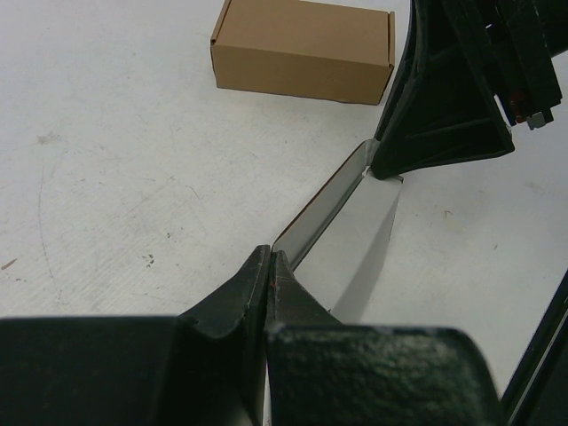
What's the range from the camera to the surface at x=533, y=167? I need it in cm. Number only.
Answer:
34.5
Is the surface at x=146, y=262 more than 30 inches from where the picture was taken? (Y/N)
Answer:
N
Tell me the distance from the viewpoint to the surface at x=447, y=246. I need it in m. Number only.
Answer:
0.300
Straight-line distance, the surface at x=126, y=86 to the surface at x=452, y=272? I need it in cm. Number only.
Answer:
37.1
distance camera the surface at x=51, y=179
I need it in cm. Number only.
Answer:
31.4
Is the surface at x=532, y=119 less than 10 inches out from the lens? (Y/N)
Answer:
Y
